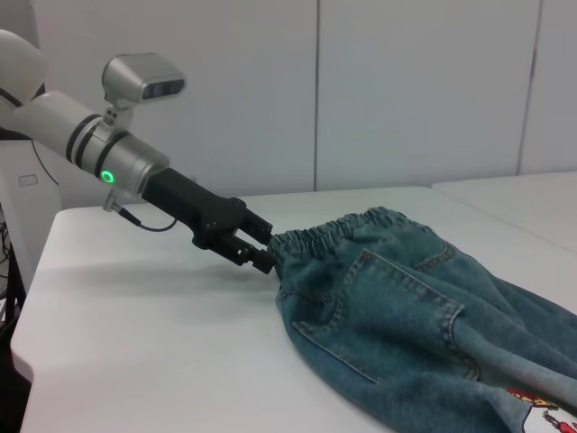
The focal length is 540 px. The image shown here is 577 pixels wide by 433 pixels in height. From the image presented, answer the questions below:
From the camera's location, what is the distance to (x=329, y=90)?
881mm

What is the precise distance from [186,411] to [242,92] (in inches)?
23.09

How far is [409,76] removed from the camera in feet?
2.954

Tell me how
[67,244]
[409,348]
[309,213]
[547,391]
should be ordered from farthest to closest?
[309,213], [67,244], [409,348], [547,391]

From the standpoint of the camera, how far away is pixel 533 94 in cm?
95.7

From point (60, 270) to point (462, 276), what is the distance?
0.419m

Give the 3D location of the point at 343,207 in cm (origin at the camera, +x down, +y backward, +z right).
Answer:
(-1.6, -83.7, 7.5)

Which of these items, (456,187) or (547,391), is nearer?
(547,391)

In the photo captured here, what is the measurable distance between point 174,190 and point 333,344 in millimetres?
213

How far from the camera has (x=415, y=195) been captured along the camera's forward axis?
907 millimetres

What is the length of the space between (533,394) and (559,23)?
2.555 ft

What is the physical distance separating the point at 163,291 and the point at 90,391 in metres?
0.166

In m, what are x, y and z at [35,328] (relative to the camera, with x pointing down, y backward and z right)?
(0.095, -0.475, -0.223)

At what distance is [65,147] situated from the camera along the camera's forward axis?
0.518 metres

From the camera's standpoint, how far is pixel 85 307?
0.516 meters

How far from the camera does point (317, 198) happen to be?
0.897 metres

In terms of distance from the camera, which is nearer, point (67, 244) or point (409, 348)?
point (409, 348)

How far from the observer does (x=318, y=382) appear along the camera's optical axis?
1.306ft

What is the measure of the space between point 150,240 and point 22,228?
3.563 feet

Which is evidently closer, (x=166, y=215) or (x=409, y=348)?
(x=409, y=348)

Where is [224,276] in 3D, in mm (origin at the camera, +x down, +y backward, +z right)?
(62, -583, -75)

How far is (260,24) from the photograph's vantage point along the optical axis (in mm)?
824

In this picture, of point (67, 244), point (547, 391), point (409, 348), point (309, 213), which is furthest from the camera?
point (309, 213)
